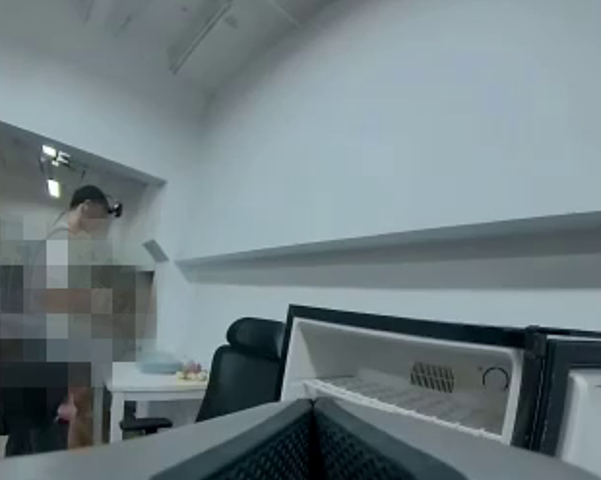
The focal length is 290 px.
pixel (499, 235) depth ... 722 mm
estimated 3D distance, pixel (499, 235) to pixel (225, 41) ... 2396 mm
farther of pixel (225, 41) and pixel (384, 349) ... Pixel (225, 41)
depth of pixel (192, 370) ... 1532 mm
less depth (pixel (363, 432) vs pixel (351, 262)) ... Pixel (363, 432)
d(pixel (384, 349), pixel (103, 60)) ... 2939 mm
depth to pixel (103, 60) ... 2041 mm
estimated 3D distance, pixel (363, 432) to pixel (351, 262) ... 1072 mm
